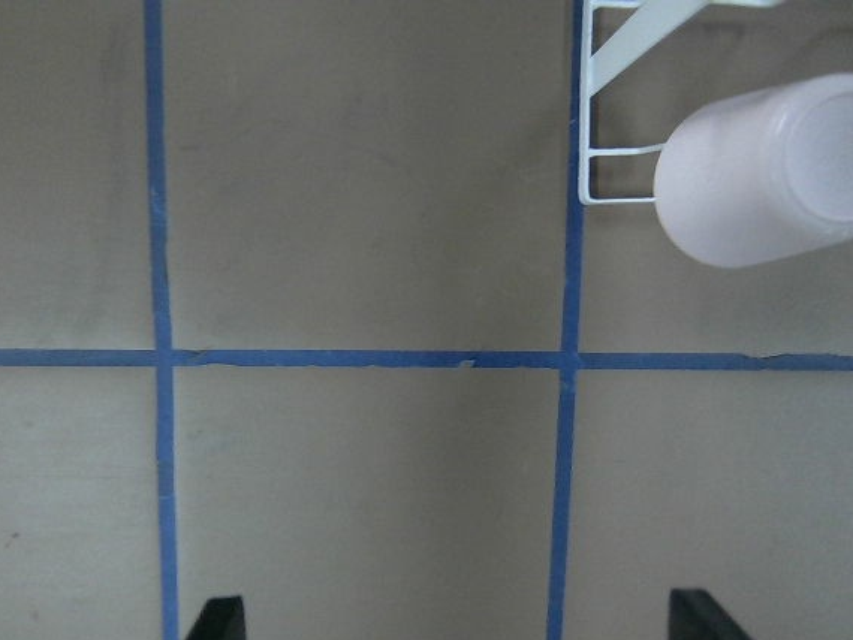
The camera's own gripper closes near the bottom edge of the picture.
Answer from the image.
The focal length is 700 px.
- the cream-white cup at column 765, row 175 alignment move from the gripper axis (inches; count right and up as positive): [5, 4]
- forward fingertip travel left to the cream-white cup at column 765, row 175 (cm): 10
